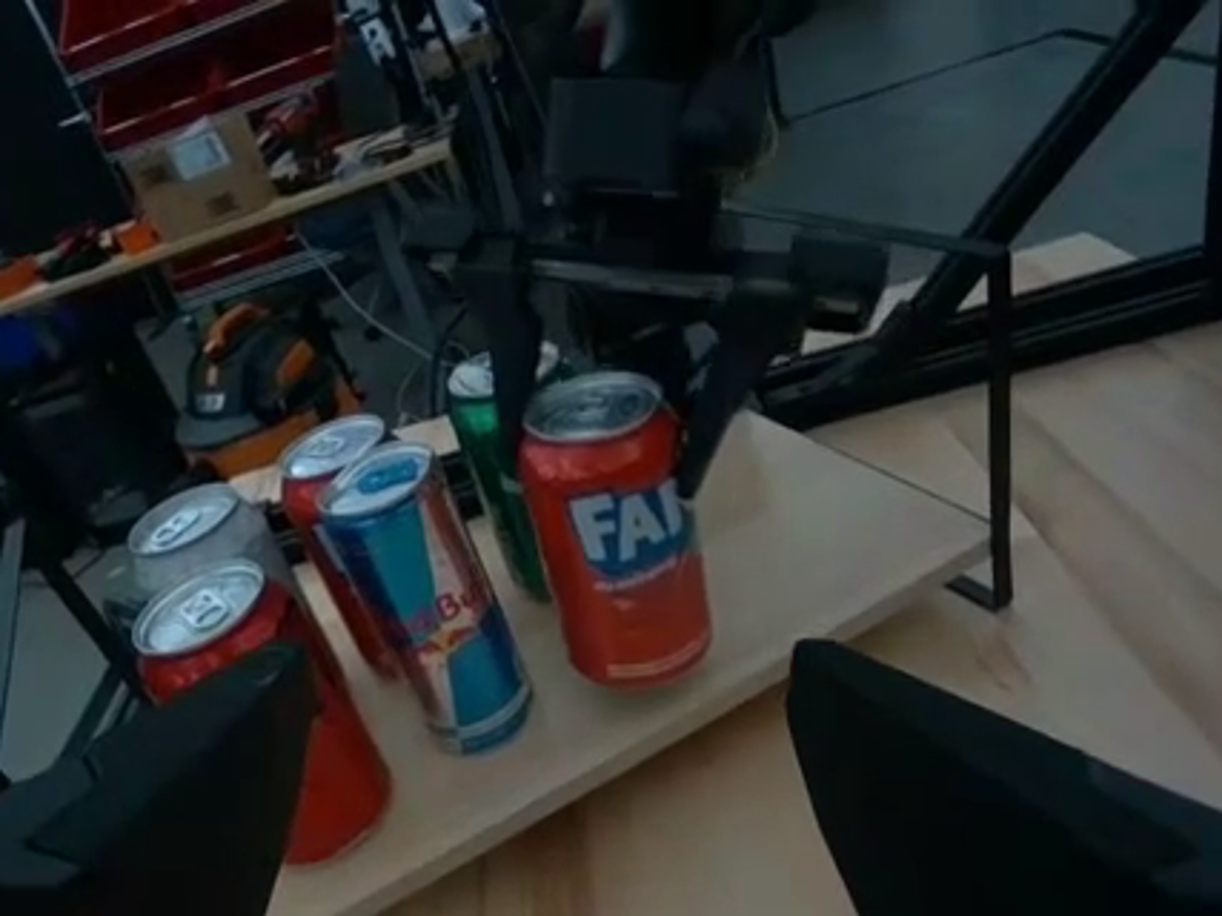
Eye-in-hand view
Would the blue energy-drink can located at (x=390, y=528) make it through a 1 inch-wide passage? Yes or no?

no

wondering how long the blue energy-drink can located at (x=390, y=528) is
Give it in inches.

5.5

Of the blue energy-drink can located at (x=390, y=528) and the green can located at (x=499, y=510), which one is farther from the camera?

green can

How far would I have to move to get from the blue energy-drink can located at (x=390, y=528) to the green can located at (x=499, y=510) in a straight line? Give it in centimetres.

11.2

